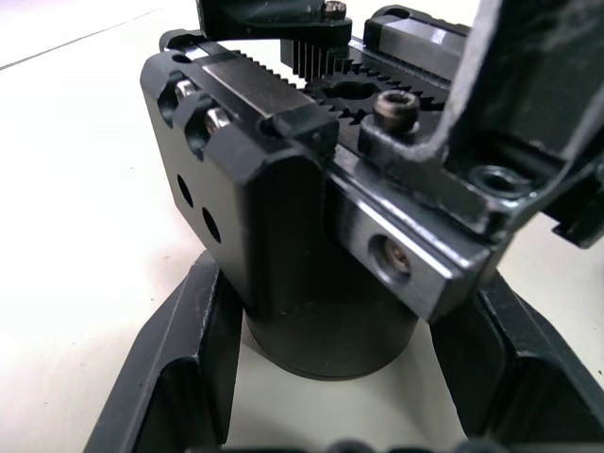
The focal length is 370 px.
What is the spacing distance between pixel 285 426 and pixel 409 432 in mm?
28

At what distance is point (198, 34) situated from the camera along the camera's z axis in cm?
7.1

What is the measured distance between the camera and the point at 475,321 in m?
0.07

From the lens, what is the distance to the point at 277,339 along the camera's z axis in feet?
0.27

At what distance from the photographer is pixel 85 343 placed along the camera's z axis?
94 millimetres

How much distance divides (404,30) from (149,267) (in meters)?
0.09

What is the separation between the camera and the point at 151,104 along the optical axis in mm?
67

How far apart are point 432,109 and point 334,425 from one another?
7.1 centimetres

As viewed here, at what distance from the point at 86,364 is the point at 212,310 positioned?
1.90 inches

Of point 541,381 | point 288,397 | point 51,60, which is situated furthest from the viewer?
point 51,60

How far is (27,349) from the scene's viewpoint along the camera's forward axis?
0.302 ft

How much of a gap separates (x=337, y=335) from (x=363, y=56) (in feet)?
0.19

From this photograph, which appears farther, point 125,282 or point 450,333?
point 125,282

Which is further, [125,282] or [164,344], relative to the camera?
[125,282]

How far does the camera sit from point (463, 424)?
0.236ft

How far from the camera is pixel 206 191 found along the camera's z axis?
61mm

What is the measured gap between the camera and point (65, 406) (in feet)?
0.28

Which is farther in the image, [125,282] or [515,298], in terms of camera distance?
[125,282]

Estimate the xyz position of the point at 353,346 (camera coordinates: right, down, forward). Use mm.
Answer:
(11, 26, 80)

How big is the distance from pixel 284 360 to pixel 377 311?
0.03 meters

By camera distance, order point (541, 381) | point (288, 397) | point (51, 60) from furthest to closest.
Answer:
point (51, 60), point (288, 397), point (541, 381)

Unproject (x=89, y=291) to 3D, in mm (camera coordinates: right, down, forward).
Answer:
(-60, 18, 104)

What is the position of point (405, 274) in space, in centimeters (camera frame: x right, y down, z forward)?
(1.5, 0.7, 5.3)
